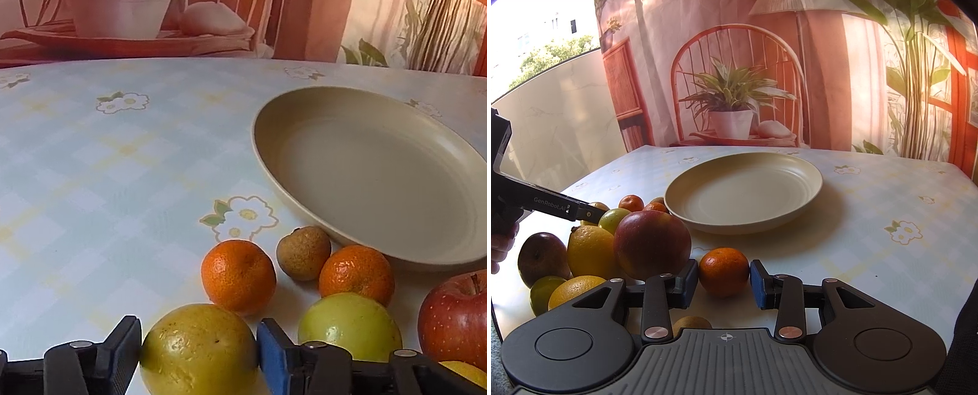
Query: Measure the yellow-green fruit at pixel [198, 362] to the bench at pixel [11, 185], straight line.
a. 10.7 in b. 7.6 in
Result: b.
Query: Measure the small brown fruit at pixel [302, 253] to point [434, 44], straight line.
a. 23.3 in b. 14.9 in
Result: a.
Query: Measure point [401, 308] to point [472, 236], straight line.
a. 3.4 in b. 5.8 in
Result: a.
Query: Measure point [399, 370] to point [251, 93], straight line.
a. 12.6 in b. 17.7 in c. 25.0 in d. 35.2 in
Result: a.
Query: Measure point [480, 313] to point [313, 156], straight line.
a. 4.6 in b. 6.9 in
Result: b.
